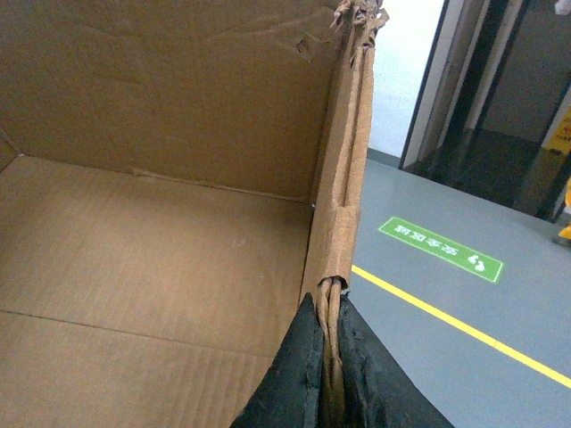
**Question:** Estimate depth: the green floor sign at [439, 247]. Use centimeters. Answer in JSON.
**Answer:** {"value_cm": 207.5}

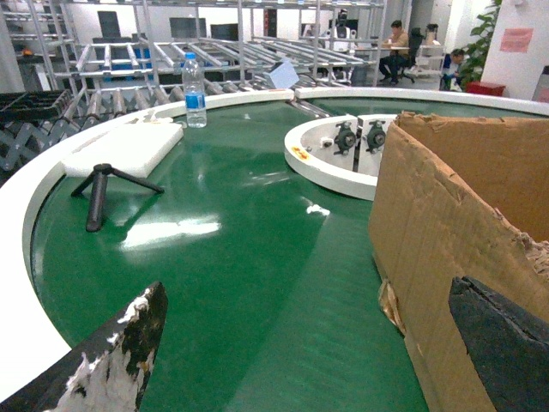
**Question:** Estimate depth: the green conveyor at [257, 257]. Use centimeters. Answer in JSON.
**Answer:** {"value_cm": 49.7}

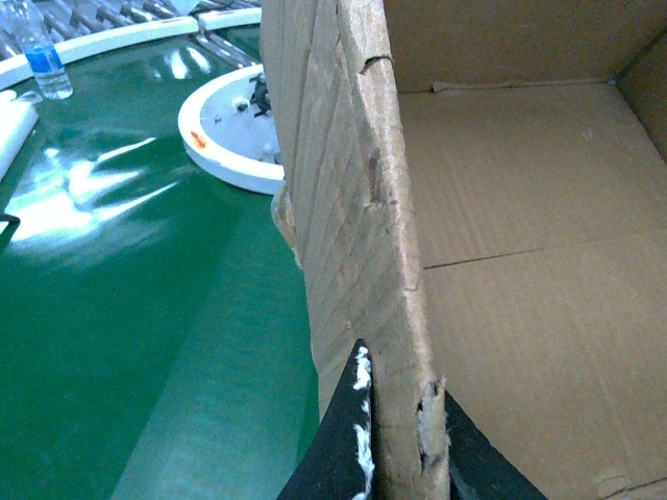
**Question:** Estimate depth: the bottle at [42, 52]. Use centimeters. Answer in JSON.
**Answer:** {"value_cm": 89.1}

